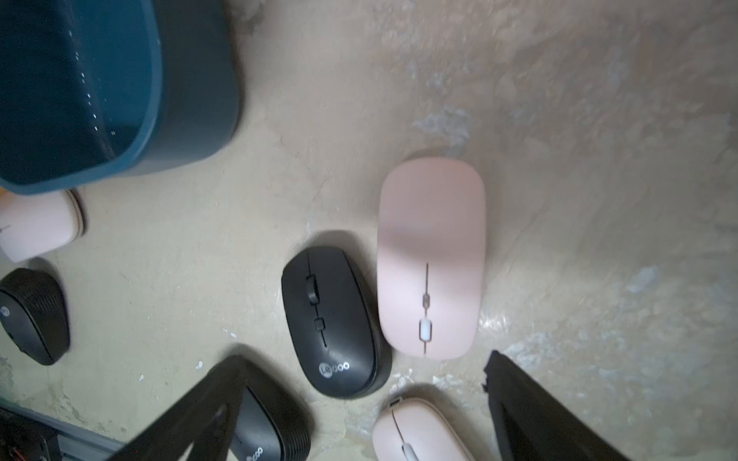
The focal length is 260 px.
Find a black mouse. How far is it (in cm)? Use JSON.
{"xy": [342, 348], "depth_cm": 15.8}
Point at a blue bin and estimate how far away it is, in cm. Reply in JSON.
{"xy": [119, 85], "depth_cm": 19.9}
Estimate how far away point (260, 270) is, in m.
0.196
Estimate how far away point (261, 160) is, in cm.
18.1
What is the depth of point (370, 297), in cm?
17.0
